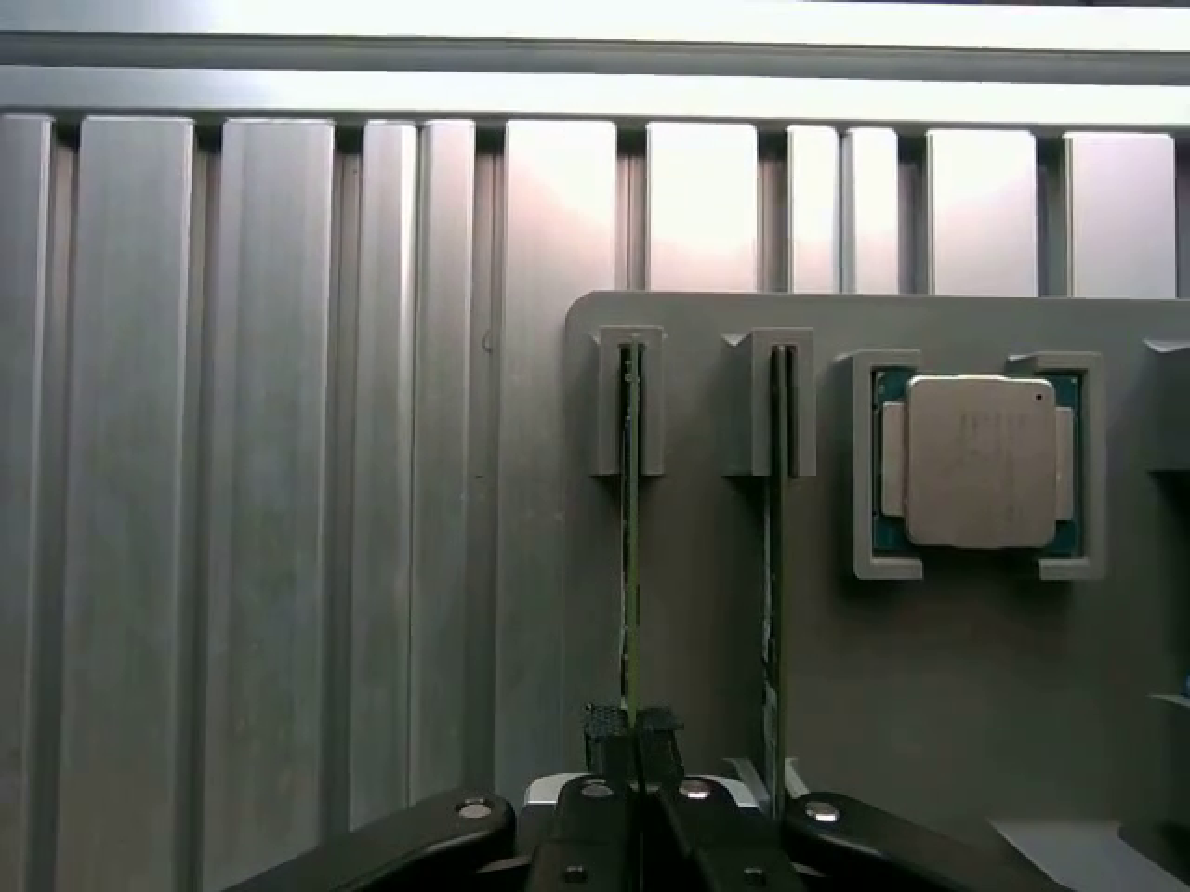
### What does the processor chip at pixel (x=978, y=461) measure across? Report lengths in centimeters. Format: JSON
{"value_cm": 3.8}

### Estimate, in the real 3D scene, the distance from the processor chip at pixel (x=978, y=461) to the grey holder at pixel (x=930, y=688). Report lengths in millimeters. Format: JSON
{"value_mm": 62}

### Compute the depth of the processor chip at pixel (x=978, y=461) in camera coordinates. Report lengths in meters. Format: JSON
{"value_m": 0.181}

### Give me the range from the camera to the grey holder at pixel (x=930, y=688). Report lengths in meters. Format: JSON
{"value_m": 0.193}

